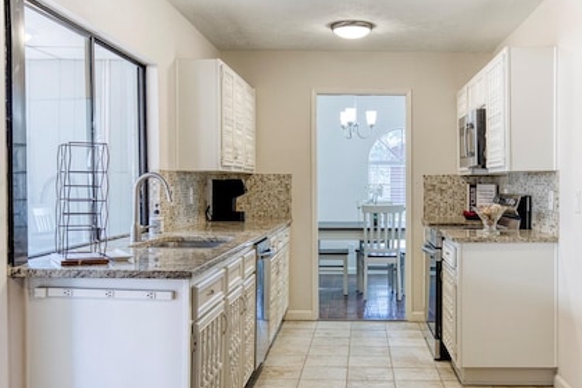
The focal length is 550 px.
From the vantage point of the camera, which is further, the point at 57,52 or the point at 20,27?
the point at 57,52

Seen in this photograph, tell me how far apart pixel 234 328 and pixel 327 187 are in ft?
16.7

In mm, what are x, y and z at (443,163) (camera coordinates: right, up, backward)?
(1401, 280, -4891)

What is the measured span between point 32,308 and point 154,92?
1820mm

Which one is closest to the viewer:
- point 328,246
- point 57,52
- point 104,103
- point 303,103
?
point 57,52

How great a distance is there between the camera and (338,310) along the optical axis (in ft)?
17.5

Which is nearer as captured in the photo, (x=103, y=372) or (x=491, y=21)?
(x=103, y=372)

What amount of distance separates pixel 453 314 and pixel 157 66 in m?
2.48

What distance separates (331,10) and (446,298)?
7.08ft

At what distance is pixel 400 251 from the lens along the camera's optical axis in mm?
5898

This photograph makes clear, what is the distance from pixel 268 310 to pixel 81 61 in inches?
76.2

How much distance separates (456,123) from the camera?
4889 mm

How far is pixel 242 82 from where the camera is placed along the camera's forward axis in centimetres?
450

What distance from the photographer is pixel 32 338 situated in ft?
7.15

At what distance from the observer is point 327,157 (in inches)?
308

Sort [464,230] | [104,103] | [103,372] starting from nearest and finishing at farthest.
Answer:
1. [103,372]
2. [104,103]
3. [464,230]

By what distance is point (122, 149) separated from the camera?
345 centimetres

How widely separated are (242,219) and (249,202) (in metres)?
0.35

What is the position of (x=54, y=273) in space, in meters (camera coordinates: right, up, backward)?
(-0.86, -0.29, -2.11)

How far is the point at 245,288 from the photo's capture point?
10.3ft

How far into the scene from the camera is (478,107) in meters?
3.97

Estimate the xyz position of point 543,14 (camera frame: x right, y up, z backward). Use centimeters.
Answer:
(166, 118, -345)
